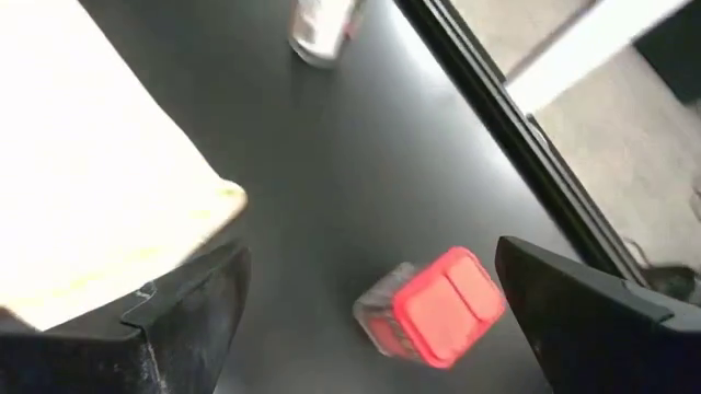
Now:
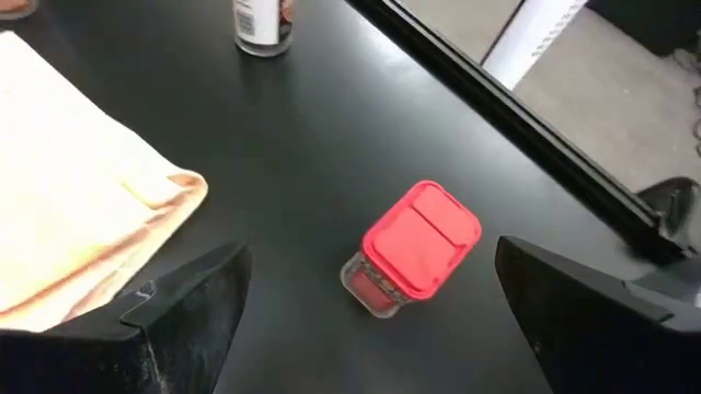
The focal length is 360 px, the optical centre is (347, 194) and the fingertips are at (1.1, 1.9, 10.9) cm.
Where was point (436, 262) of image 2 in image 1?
[459, 334]
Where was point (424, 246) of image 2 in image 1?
[451, 317]
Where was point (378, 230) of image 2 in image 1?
[409, 293]
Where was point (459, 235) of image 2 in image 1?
[484, 310]
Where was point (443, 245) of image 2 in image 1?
[467, 318]
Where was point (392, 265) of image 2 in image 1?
[418, 331]
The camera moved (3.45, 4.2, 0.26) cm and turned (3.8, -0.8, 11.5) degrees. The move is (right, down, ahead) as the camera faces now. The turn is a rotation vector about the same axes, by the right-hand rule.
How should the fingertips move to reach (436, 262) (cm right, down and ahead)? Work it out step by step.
Same point in image 1: (459, 334)
Lens distortion: small
Corrected for the turn = (459, 334) rotated by (-3.8, 0.8, -11.5) degrees = (497, 336)
Parallax in y = 336 - 262 = 74 px
Pixels from centre = 336 - 194 = 142 px
Depth = (focal length * move down - pixels from centre * move ahead) / parallax = (360 * 4.2 - 142 * 0.26) / 74 = (1512 - 36.92) / 74 = 1475.08 / 74 = 19.9 cm
Right of the camera = (x - centre x) * depth / focal length = (436 - 347) * 19.9 / 360 = 4.9 cm
Down from the camera = (y - centre y) * depth / focal length = (262 - 194) * 19.9 / 360 = 3.8 cm
From the fingertips = (right, down, depth) - fingertips = (4.9, 3.8, 19.9) - (1.1, 1.9, 10.9) = (3.8, 1.9, 9.0) cm
Between the fingers? no
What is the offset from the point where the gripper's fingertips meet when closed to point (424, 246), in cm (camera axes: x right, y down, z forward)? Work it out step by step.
Same point in image 1: (451, 317)
Lens distortion: small
Corrected for the turn = (451, 317) rotated by (-3.8, 0.8, -11.5) degrees = (484, 320)
Parallax in y = 320 - 246 = 74 px
Pixels from centre = 320 - 194 = 126 px
Depth = (focal length * move down - pixels from centre * move ahead) / parallax = (360 * 4.2 - 126 * 0.26) / 74 = (1512 - 32.76) / 74 = 1479.24 / 74 = 20.0 cm
Right of the camera = (x - centre x) * depth / focal length = (424 - 347) * 20.0 / 360 = 4.3 cm
Down from the camera = (y - centre y) * depth / focal length = (246 - 194) * 20.0 / 360 = 2.9 cm
From the fingertips = (right, down, depth) - fingertips = (4.3, 2.9, 20.0) - (1.1, 1.9, 10.9) = (3.2, 1.0, 9.1) cm
Between the fingers? no
